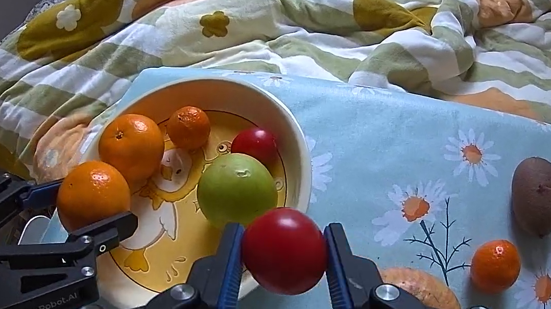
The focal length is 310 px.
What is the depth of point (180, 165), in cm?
25.7
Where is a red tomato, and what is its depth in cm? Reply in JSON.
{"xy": [284, 251], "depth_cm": 10.0}
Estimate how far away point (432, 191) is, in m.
0.222
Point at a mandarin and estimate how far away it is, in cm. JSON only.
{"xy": [94, 191], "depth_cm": 18.0}
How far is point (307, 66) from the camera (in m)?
0.525
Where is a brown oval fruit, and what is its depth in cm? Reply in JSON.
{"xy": [536, 194], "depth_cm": 17.2}
